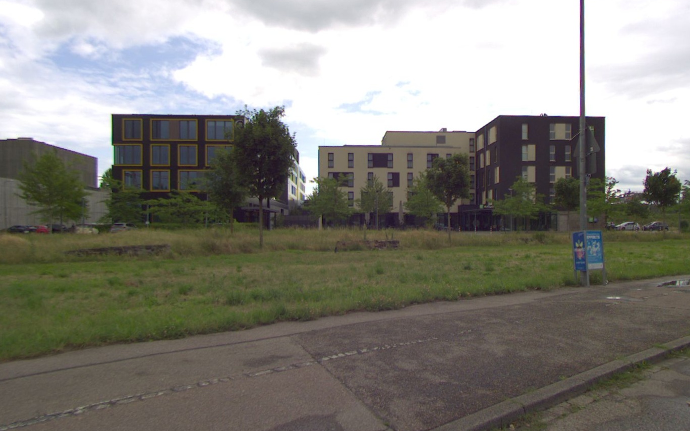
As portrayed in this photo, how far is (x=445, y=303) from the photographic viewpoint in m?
8.54

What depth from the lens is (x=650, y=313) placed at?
769 centimetres

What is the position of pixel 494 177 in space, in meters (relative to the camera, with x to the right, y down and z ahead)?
(22.23, -5.45, 73.93)

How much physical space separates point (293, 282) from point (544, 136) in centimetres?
6766

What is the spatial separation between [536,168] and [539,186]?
8.45ft

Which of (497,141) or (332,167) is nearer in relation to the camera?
(497,141)

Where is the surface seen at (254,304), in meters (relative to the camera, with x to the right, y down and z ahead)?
(-1.50, 1.43, 8.39)

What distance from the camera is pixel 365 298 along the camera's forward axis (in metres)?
8.22

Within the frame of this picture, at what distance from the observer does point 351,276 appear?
40.6 ft

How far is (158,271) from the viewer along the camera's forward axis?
563 inches

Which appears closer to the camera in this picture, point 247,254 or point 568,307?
point 568,307

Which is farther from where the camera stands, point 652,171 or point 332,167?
point 332,167

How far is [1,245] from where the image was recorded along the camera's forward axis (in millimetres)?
21527

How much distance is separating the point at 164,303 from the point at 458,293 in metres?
5.26

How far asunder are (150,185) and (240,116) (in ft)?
171

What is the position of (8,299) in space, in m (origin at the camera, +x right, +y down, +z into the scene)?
(-6.05, 1.45, 9.25)

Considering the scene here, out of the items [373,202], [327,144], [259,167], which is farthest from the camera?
[327,144]

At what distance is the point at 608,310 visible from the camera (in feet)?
26.0

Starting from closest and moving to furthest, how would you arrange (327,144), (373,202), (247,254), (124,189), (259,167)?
1. (247,254)
2. (259,167)
3. (373,202)
4. (124,189)
5. (327,144)

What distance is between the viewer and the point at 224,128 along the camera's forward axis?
72.7 ft

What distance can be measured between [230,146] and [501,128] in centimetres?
5618

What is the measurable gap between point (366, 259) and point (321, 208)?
30.6 m

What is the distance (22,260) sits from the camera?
17639 millimetres
